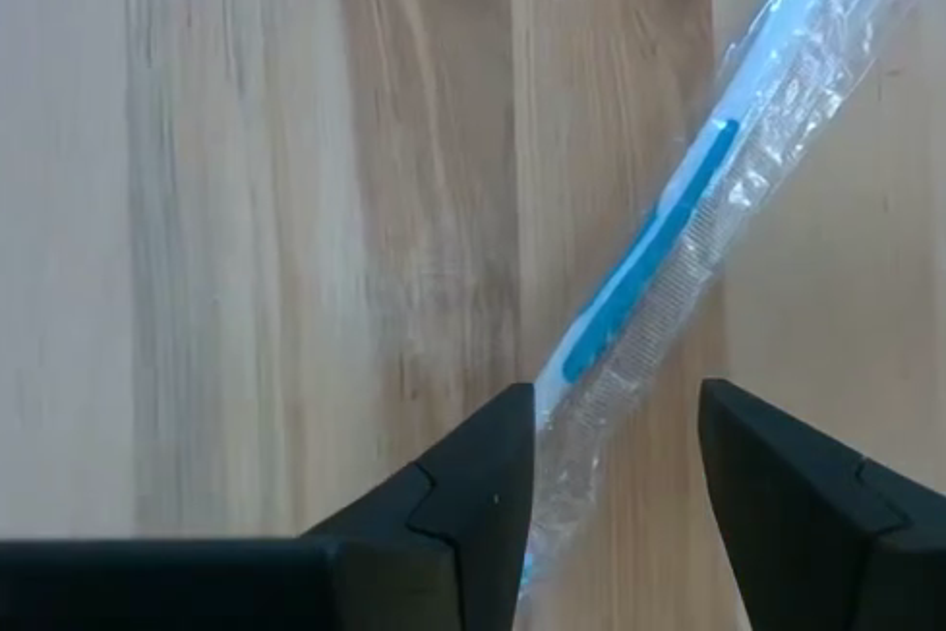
* **lateral and vertical TCP move to the whitish toothbrush:** left by 0.4 cm, then up by 0.1 cm
* **pre-approach fingertip alignment for the plastic wrapper:** right by 4.0 cm, then up by 5.6 cm
* **the whitish toothbrush observed depth:** 13.5 cm
